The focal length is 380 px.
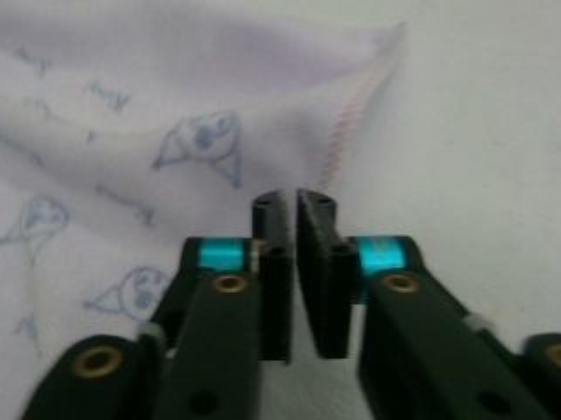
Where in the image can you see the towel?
(55, 112)

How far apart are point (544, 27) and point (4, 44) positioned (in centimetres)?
24.4

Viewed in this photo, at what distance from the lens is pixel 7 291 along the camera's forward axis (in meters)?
0.105

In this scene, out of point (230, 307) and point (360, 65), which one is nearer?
point (230, 307)

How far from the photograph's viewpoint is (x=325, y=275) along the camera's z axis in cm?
7.6

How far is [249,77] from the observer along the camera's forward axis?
0.497ft

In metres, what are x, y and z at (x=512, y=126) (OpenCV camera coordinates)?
(0.083, -0.030, 0.142)

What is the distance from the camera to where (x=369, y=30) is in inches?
6.80

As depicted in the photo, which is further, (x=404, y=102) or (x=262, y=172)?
(x=404, y=102)

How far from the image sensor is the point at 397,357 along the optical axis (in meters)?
0.060

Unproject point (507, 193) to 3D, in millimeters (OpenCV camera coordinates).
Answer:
(73, -5, 130)

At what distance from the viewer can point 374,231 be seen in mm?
126

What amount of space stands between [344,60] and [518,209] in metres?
0.082

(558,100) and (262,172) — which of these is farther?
(558,100)

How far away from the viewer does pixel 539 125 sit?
142mm

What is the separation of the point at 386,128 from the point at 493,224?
0.162 feet

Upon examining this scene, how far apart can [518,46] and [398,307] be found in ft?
0.488

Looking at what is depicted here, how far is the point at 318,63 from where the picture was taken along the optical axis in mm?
150
